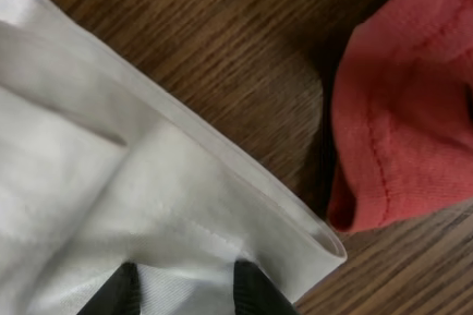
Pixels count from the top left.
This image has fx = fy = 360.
sideways + vertical offset from gripper axis to the white cloth near (45, 174)
[centimeters] Answer: 3.9 left, 2.6 up
sideways + vertical offset from gripper axis to the red garment near (440, 94)
[centimeters] Answer: 5.2 right, 5.0 up
how far is the white cloth near (45, 174) in front of gripper along the direction its pointing
[centimeters] Just the number. Answer: 0.9
Compute the depth of the red garment near (440, 94) in camera coordinates. [centimeters] Just the number. Answer: 7.5
